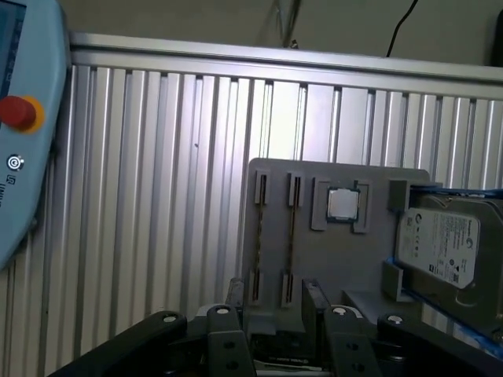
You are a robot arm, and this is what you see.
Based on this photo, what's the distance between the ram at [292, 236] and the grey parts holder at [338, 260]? Measured point to point, the ram and the grey parts holder are 0.059 metres apart.
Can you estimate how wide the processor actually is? The physical width of the processor comes out to 0.033 metres.
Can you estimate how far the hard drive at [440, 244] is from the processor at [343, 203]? In the real scene, the processor and the hard drive are separated by 0.100 metres, point to point.
